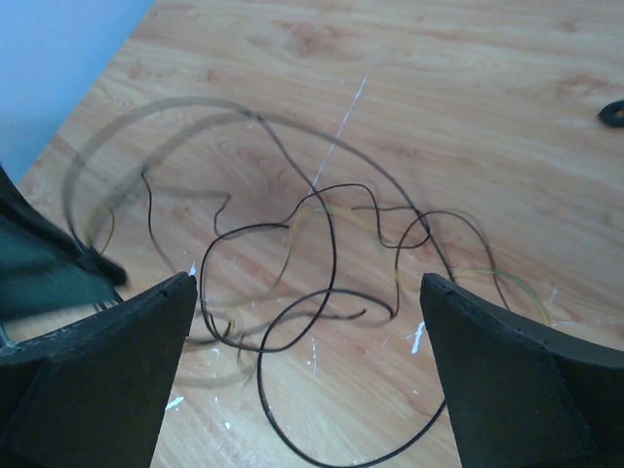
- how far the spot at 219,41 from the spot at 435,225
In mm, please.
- 455 mm.
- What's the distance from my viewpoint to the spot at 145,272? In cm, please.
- 45.5 cm.
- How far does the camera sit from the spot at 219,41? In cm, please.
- 58.1 cm.
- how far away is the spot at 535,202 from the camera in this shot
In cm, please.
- 30.5 cm.
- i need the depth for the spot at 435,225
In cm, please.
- 33.2 cm.
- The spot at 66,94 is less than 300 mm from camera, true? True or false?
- False.
